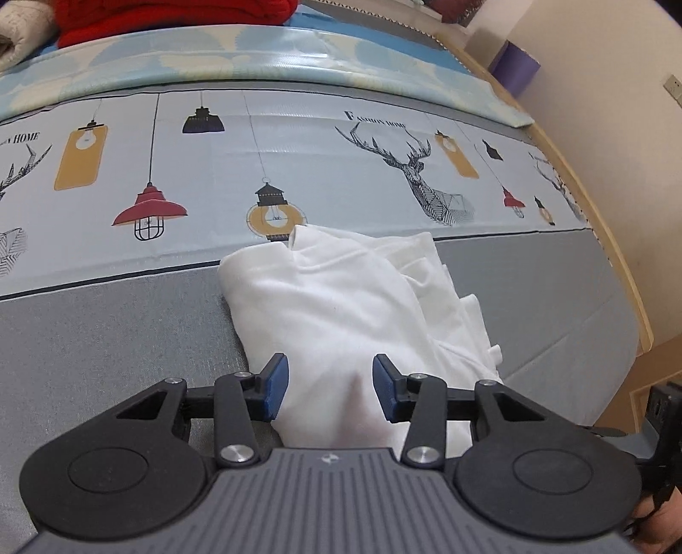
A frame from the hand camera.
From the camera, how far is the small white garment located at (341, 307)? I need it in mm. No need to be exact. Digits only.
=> 230
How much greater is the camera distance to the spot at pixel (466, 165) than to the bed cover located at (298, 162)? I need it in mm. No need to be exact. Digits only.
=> 162
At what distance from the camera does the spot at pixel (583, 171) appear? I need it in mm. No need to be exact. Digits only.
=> 979
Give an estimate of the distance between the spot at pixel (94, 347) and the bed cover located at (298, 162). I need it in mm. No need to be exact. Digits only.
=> 318
